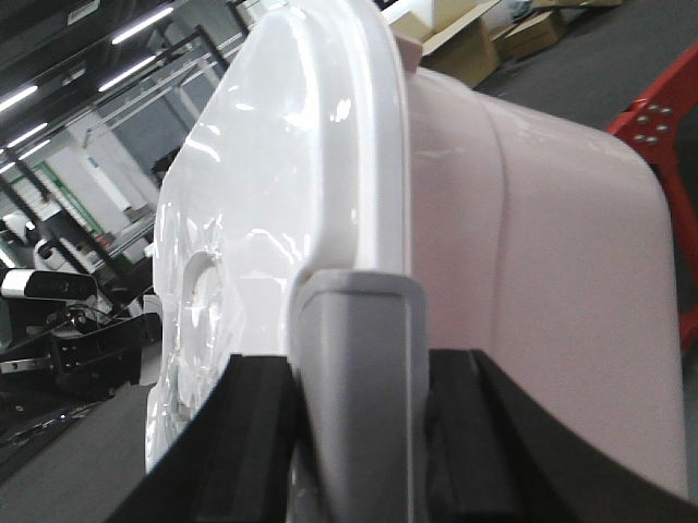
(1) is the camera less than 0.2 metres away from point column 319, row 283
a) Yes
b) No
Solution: a
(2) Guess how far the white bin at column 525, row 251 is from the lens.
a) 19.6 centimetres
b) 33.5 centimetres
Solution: a
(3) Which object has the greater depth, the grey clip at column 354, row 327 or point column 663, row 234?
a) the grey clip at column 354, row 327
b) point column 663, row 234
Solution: b
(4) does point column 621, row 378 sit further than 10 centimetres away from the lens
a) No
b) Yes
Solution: b
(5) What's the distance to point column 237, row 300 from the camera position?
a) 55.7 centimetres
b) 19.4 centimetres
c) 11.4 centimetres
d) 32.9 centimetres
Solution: b
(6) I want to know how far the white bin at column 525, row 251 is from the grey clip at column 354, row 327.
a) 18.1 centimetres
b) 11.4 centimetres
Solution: b
